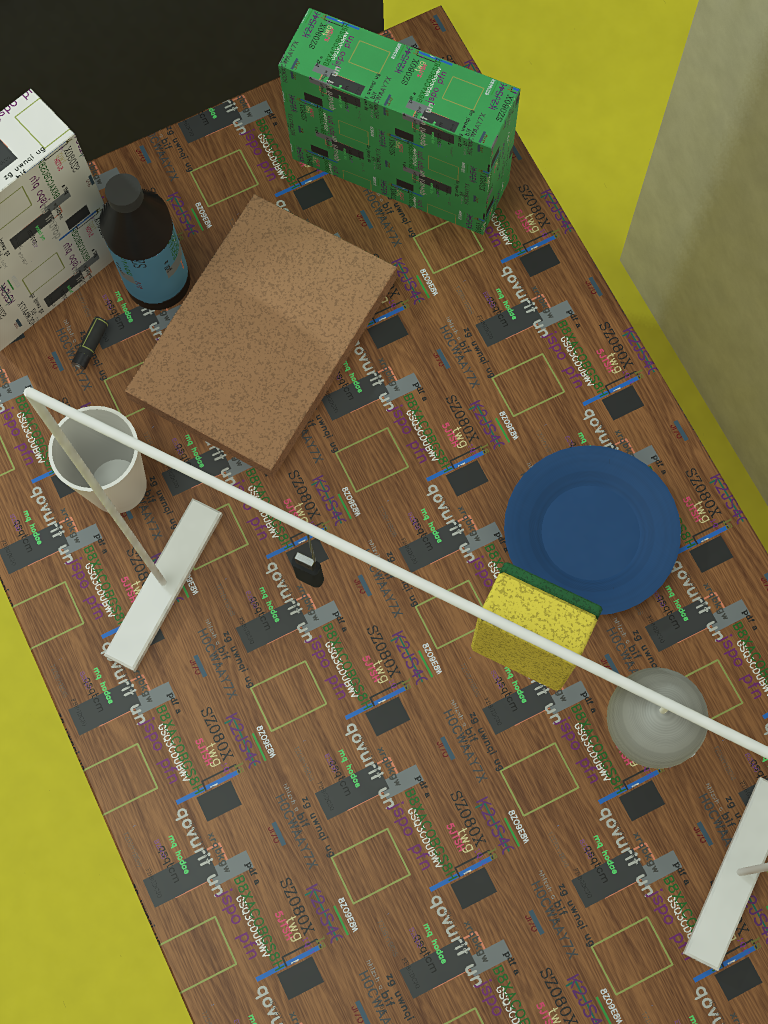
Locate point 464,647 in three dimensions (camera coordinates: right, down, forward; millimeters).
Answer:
(71, 119, 1276)

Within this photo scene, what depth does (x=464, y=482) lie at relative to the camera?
4.325ft

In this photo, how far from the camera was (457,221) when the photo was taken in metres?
1.383

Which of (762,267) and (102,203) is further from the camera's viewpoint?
(762,267)

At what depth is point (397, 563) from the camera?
129.8cm

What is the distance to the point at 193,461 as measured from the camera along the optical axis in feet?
4.360

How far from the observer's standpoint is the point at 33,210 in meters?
1.226

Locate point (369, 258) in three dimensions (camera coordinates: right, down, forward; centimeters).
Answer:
(-1.4, -23.6, 135.6)

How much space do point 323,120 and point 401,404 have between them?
26.6 cm

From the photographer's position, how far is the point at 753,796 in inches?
48.22

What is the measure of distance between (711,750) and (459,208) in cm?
54.2

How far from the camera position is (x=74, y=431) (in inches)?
49.29

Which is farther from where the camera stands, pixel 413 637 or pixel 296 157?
pixel 296 157

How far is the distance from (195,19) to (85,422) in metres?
0.877

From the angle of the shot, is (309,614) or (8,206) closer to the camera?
(8,206)

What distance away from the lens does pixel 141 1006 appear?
2.073 meters

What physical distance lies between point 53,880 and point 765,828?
4.071 feet
